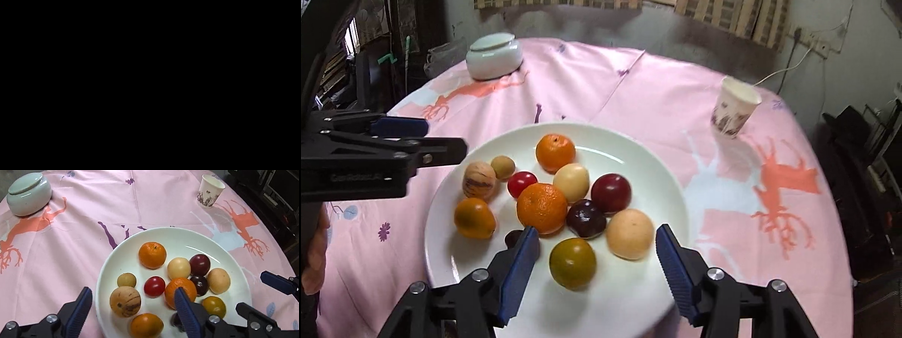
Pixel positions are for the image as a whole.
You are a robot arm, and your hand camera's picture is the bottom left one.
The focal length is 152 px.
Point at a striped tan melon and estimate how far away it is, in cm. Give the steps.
Position in the image: (125, 302)
Edges: (109, 302), (141, 302)
Span in the image = 141 - 109 = 32 px
Actual span ≈ 4.0 cm
Distance from the camera = focal length * actual span / span in the image = 152 * 4.0 / 32 = 19.0 cm
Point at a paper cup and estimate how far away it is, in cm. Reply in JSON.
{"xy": [209, 194], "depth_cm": 35.2}
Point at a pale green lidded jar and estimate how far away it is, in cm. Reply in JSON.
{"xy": [29, 194], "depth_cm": 29.2}
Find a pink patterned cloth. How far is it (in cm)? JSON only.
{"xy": [47, 254], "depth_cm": 25.7}
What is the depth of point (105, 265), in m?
0.216
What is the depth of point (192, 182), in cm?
47.3
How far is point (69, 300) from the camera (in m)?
0.209
